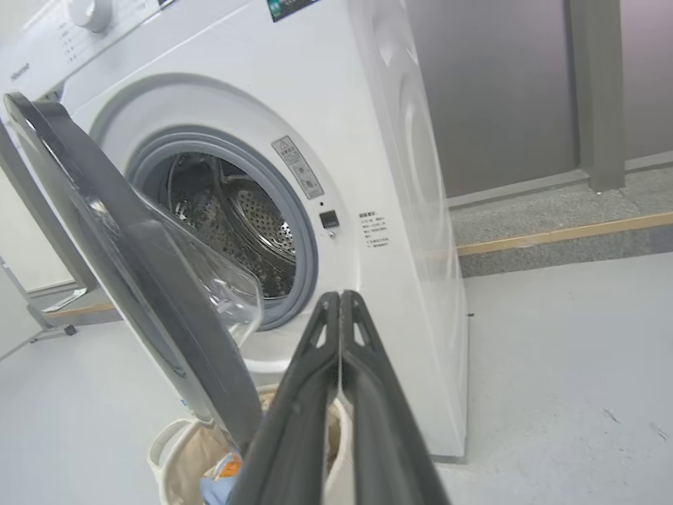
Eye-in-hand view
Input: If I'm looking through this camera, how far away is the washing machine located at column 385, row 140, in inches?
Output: 15in
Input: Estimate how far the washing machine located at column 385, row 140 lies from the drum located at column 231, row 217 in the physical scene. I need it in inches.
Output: 19in
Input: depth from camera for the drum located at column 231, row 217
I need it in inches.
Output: 30in
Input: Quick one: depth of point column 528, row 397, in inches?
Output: 26in
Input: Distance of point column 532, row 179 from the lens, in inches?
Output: 48in
